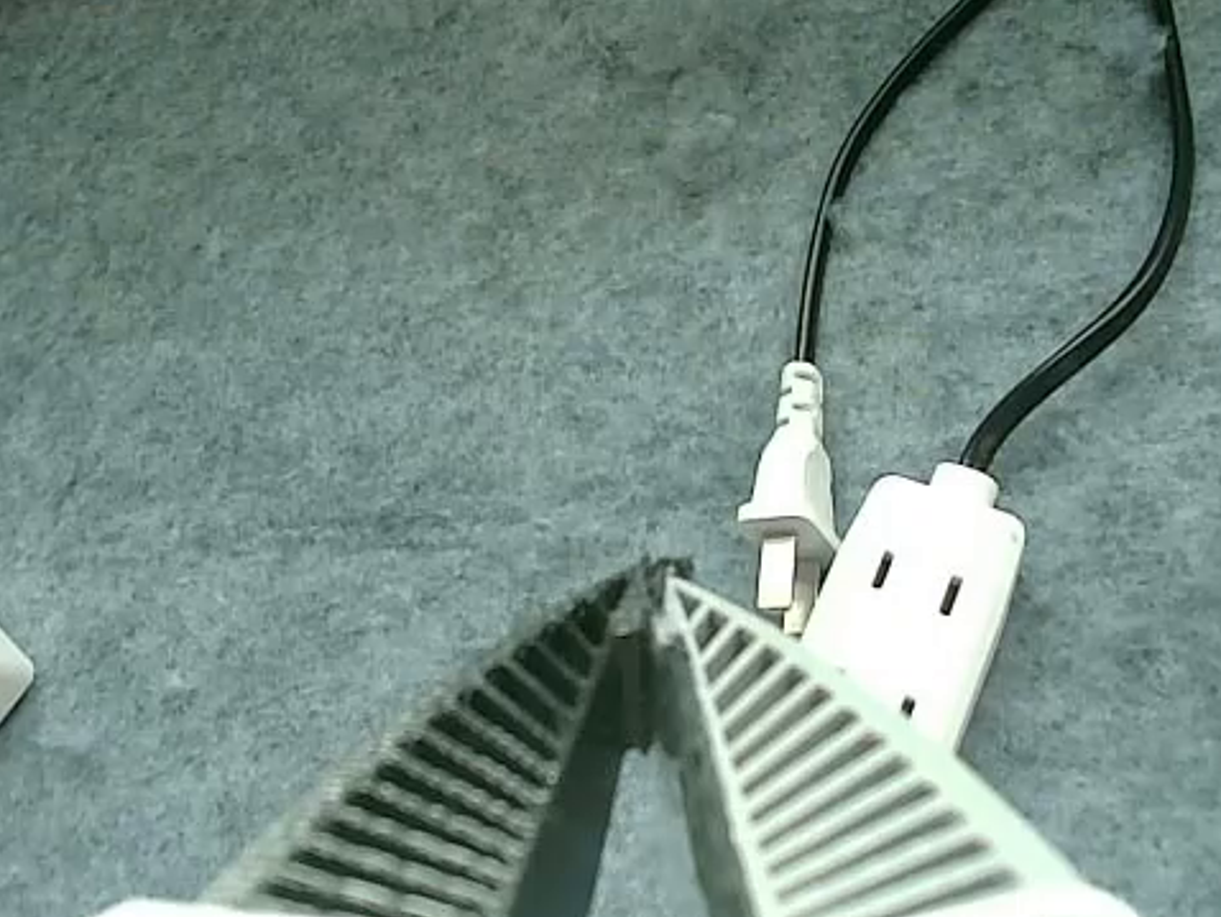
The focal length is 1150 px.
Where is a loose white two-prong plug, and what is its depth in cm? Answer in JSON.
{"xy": [788, 491], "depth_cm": 20.4}
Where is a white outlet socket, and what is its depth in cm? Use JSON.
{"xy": [931, 596], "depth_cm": 19.1}
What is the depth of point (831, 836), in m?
0.089
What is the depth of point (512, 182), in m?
0.273
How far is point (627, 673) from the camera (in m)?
0.122
